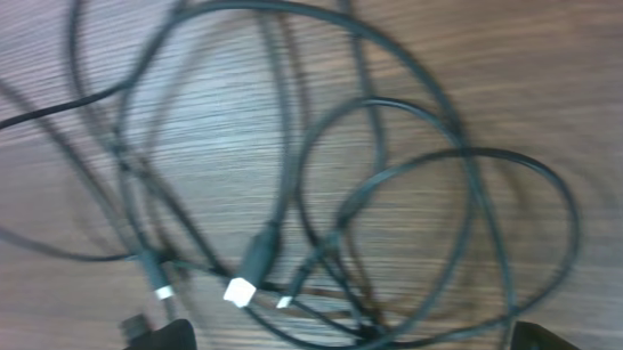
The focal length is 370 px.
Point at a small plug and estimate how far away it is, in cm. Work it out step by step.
Pixel: (264, 249)
Edge pixels: (236, 304), (276, 224)
Size in pixels = √((276 − 236)² + (304 − 224)²) = 89 px
Physical size ≈ 4.8 cm
Distance = focal length × physical size ÷ size in pixels = 370 × 4.8 ÷ 89 = 20.0 cm
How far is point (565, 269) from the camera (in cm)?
15.9
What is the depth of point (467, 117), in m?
0.156
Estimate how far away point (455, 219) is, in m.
0.167
